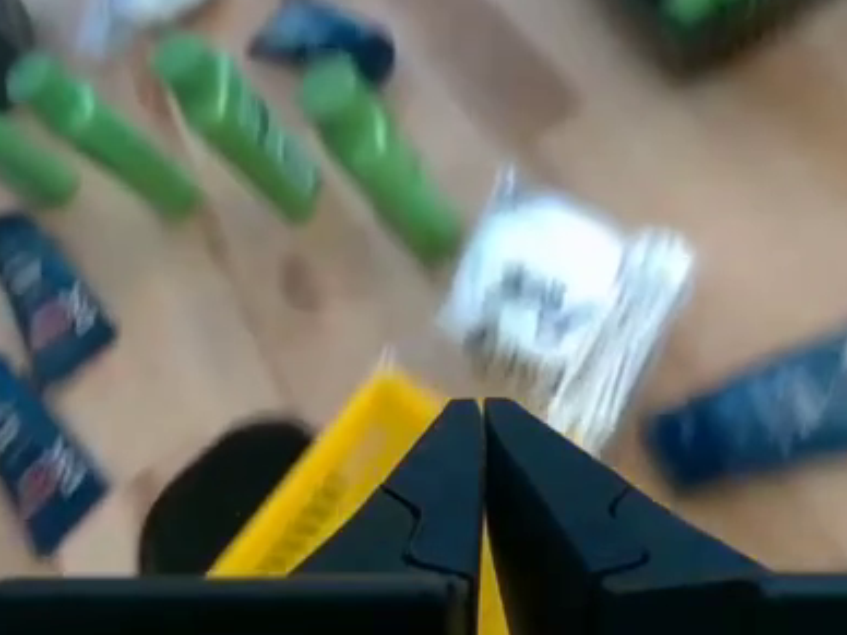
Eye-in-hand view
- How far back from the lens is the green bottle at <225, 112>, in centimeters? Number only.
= 27.6
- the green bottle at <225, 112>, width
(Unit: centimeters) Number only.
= 2.8
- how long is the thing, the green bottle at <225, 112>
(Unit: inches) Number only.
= 3.9
